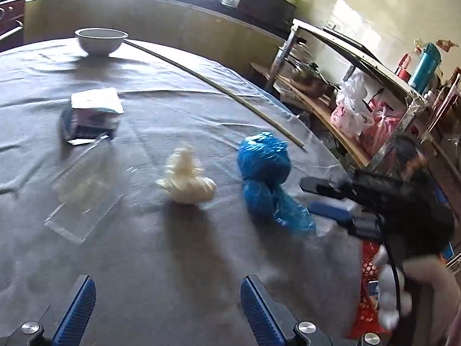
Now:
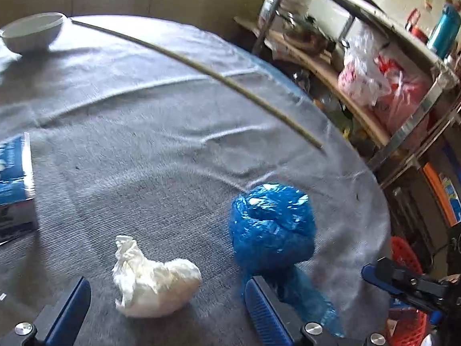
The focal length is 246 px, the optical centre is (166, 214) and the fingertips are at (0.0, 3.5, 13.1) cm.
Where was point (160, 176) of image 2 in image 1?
[190, 133]
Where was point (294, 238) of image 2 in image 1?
[280, 157]
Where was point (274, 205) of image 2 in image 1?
[269, 138]
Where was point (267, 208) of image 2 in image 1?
[264, 139]
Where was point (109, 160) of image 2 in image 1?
[158, 120]
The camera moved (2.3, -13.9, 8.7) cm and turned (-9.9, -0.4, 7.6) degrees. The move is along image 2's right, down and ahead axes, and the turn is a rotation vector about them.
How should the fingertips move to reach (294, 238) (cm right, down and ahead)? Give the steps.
In image 1: (280, 157)
Lens distortion: too large to triangulate
Depth ≈ 14.2 cm
Right of the camera ≈ 8.2 cm
Down from the camera ≈ 1.5 cm
From the fingertips = (right, down, depth) - fingertips = (8.2, 1.5, 14.2) - (0.0, 3.5, 13.1) = (8.2, -2.0, 1.1) cm
Would closing now pinch that exact spot? no
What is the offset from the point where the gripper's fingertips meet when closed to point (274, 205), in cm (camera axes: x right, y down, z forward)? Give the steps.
In image 1: (269, 138)
Lens distortion: too large to triangulate
Depth ≈ 15.1 cm
Right of the camera ≈ 7.2 cm
Down from the camera ≈ -0.6 cm
From the fingertips = (right, down, depth) - fingertips = (7.2, -0.6, 15.1) - (0.0, 3.5, 13.1) = (7.2, -4.1, 2.0) cm
Would closing now pinch that exact spot? no
